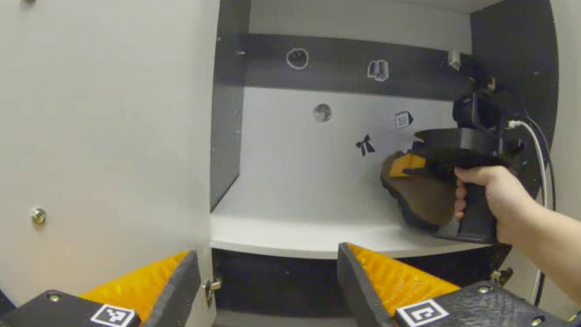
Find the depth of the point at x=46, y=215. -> 0.082 m
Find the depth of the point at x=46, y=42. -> 0.065 m
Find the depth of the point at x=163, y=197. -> 0.196 m
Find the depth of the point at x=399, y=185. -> 0.409 m
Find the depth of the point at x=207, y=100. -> 0.263 m
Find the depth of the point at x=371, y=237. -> 0.353 m
